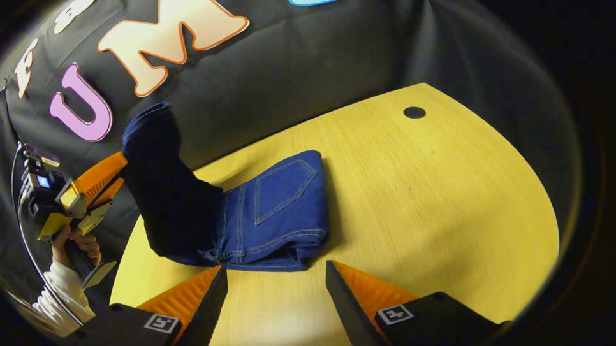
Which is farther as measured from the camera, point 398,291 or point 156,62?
point 156,62

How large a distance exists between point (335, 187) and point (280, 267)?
0.620ft

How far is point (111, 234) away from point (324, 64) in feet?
4.437

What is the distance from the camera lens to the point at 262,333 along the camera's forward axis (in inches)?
8.28

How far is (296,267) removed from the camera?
27.9 cm

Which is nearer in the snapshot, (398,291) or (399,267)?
(398,291)

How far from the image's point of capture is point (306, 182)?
0.328 metres

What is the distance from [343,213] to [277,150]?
0.985 feet

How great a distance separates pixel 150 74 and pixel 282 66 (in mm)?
373

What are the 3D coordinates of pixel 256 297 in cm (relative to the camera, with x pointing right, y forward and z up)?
(-7.5, 26.6, -22.8)

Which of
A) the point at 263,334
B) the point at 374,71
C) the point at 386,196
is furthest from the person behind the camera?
the point at 374,71

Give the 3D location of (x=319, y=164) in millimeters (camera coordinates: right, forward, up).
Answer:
(21, 374, 17)

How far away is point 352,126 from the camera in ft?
1.630

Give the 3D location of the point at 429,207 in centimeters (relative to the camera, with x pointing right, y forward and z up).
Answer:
(19.1, 27.3, -5.6)

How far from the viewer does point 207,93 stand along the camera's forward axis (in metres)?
0.476

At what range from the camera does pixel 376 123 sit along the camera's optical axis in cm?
46.9

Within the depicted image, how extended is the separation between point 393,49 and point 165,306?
0.724 m

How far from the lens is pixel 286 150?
53.5 centimetres

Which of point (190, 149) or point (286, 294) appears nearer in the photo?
point (286, 294)

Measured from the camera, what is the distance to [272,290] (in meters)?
0.269

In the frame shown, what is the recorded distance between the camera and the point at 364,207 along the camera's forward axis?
0.324 metres

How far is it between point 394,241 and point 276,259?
18.2 centimetres

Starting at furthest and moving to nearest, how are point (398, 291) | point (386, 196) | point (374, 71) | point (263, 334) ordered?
1. point (374, 71)
2. point (386, 196)
3. point (263, 334)
4. point (398, 291)
